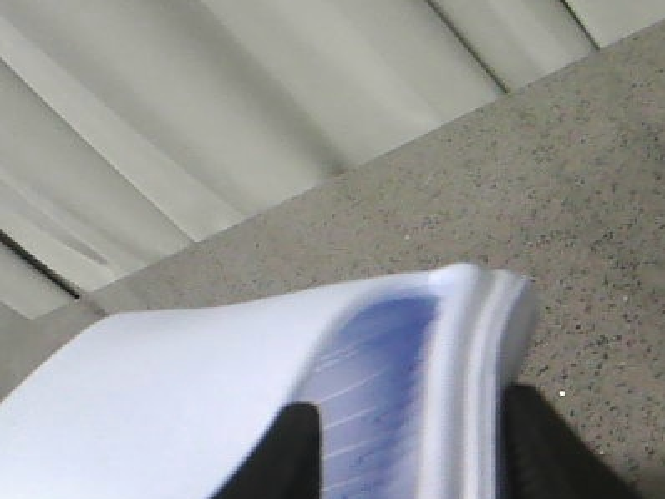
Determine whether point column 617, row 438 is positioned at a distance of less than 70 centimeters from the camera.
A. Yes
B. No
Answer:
A
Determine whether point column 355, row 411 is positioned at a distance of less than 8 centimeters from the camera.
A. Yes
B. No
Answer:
B
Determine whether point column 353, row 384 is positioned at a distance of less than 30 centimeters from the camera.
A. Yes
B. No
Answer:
A
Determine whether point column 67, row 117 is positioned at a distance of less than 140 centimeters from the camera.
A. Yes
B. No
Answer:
A
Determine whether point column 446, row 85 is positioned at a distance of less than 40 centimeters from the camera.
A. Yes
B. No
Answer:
B
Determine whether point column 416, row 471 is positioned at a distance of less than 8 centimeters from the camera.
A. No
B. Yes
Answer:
A
